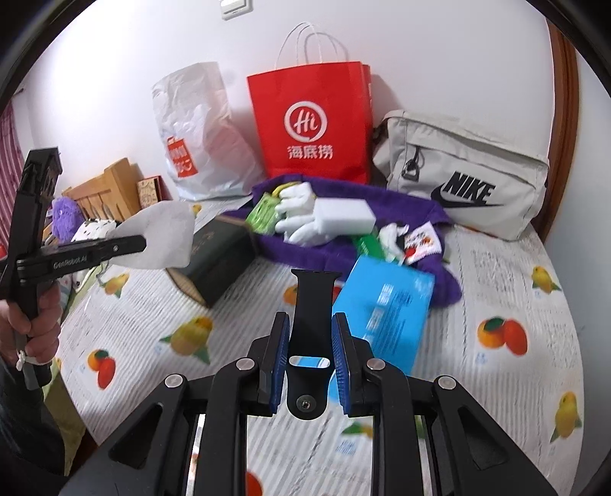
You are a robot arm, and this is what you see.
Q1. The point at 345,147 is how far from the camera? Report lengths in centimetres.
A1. 41.2 cm.

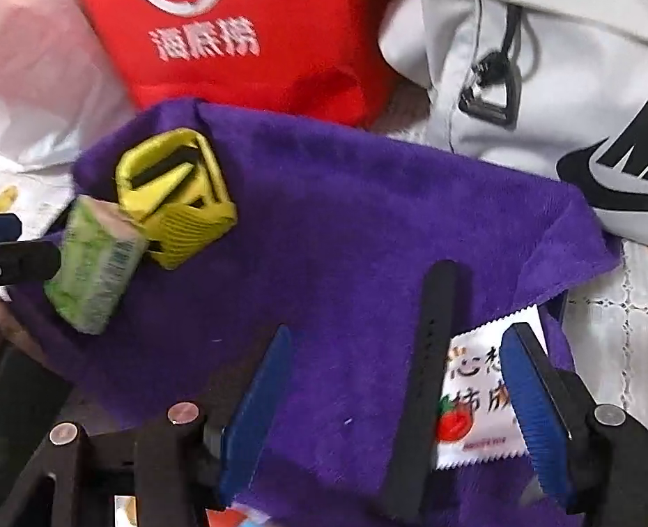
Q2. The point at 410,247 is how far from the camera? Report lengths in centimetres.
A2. 24.1 cm.

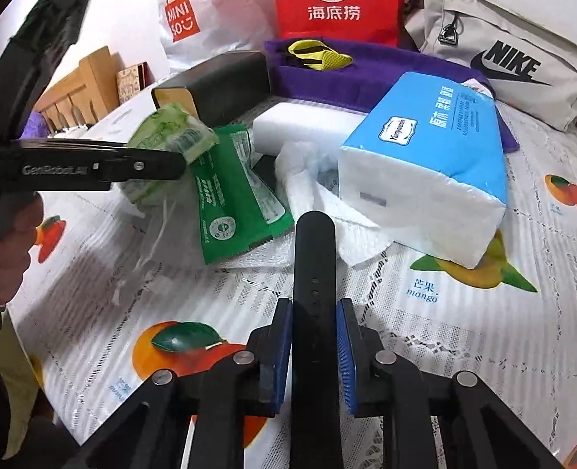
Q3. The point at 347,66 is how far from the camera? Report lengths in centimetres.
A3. 34.7 cm.

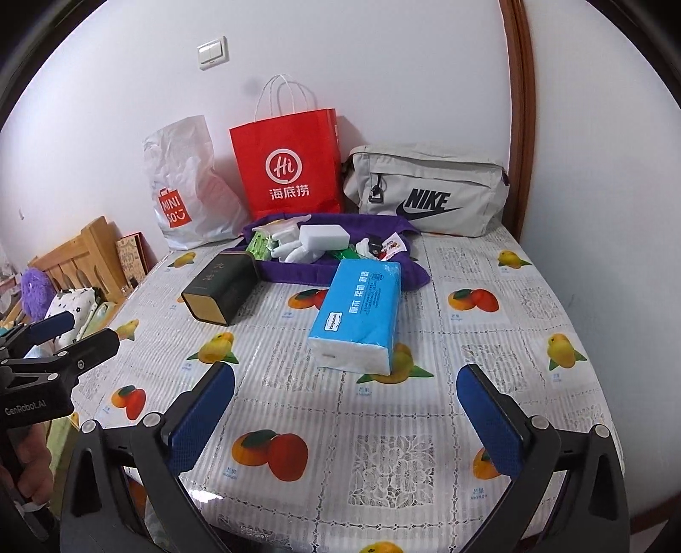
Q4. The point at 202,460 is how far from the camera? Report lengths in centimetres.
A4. 21.1 cm.

